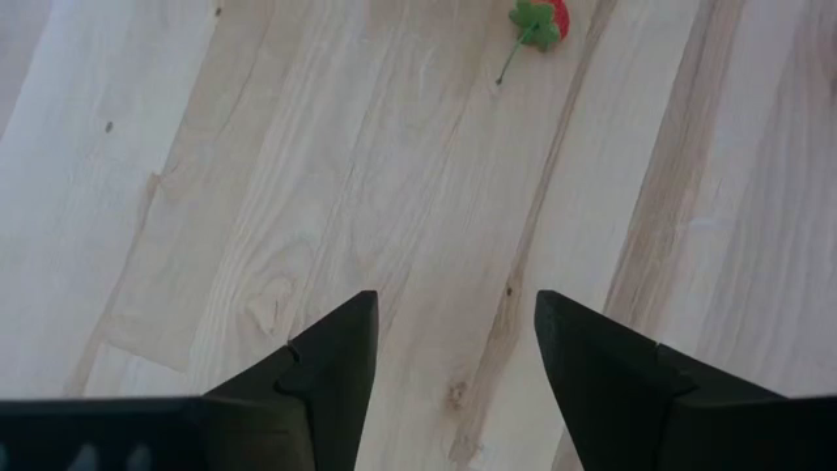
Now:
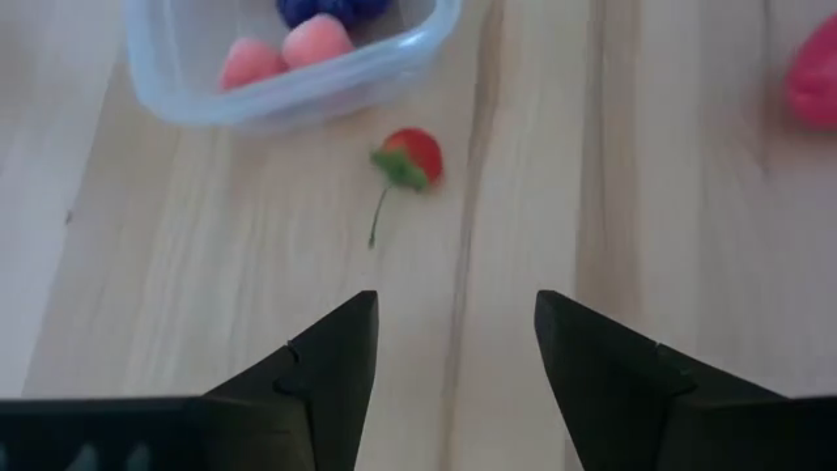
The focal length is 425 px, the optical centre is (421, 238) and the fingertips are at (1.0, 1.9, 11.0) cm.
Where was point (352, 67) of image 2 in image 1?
out of view
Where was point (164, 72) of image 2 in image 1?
out of view
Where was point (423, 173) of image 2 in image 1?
[557, 28]
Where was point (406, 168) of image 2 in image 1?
[543, 21]
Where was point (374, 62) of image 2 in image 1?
out of view
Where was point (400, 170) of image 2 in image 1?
[536, 24]
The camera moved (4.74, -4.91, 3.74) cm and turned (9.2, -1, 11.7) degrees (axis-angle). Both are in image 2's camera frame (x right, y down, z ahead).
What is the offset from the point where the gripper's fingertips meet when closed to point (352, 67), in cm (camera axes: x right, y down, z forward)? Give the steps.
Match in image 1: out of view, so can't triangulate
Depth ≈ 14.0 cm
Right of the camera = (x - centre x) * depth / focal length = (352 - 421) * 14.0 / 425 = -2.3 cm
Down from the camera = (y - centre y) * depth / focal length = (67 - 238) * 14.0 / 425 = -5.6 cm
Offset = (right, down, depth) - fingertips = (-2.3, -5.6, 14.0) - (1.0, 1.9, 11.0) = (-3.3, -7.5, 3.0) cm
Between the fingers? no
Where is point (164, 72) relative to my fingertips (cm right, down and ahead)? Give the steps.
Match in image 1: out of view, so can't triangulate
Depth ≈ 15.3 cm
Right of the camera ≈ -9.4 cm
Down from the camera ≈ -6.1 cm
Offset = (right, down, depth) - fingertips = (-9.4, -6.1, 15.3) - (1.0, 1.9, 11.0) = (-10.4, -8.0, 4.3) cm
Between the fingers? no
